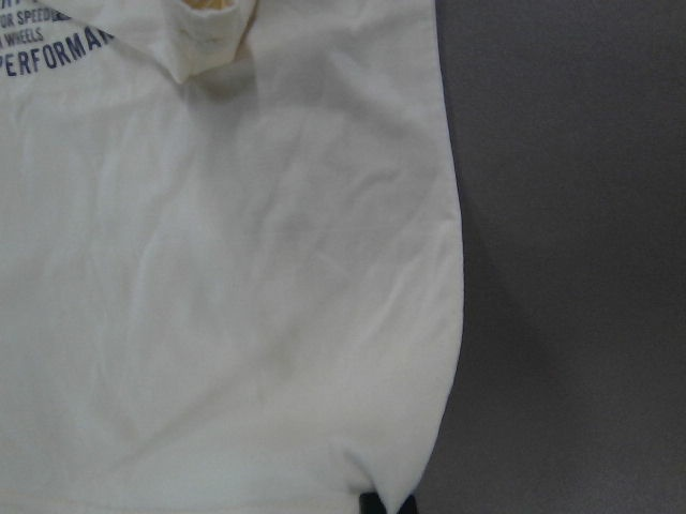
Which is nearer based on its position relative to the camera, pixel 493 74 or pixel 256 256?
pixel 493 74

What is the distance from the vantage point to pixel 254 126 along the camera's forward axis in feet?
0.683

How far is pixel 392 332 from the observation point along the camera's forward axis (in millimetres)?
204

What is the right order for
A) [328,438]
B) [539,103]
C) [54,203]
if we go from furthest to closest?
[54,203], [328,438], [539,103]

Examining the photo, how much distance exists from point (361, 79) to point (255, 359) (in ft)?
0.415

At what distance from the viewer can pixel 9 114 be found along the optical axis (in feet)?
0.774

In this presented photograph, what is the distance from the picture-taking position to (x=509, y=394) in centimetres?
19.8

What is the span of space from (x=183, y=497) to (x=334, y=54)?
0.678 ft

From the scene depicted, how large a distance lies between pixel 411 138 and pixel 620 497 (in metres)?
0.163

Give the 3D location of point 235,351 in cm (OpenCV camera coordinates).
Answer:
(-4.9, 4.3, 22.1)

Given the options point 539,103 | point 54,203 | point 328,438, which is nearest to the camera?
point 539,103

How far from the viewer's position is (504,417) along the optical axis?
0.655ft

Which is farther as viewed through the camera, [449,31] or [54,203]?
[54,203]

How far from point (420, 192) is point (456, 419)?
9.4cm

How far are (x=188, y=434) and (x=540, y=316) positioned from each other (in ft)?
0.540

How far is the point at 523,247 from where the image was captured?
19.1cm

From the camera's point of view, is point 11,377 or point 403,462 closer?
point 403,462

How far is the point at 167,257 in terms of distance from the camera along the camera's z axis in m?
0.223

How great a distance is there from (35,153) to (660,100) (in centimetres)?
26.5

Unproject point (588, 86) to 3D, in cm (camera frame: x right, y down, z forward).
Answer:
(8.9, -6.2, 18.0)

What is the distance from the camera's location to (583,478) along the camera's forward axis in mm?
195

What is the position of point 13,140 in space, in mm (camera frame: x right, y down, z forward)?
(-159, -55, 237)

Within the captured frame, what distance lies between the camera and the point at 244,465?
216mm
